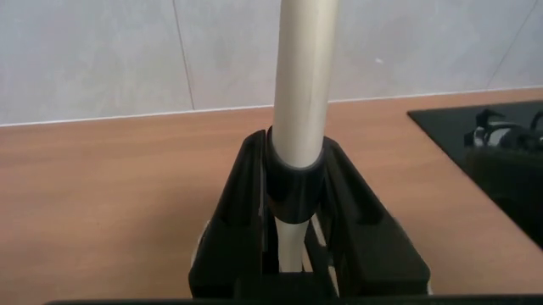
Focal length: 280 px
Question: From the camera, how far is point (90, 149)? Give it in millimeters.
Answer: That's 545mm.

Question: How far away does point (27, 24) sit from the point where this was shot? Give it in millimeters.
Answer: 525mm from the camera.

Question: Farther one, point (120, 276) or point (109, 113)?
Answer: That's point (109, 113).

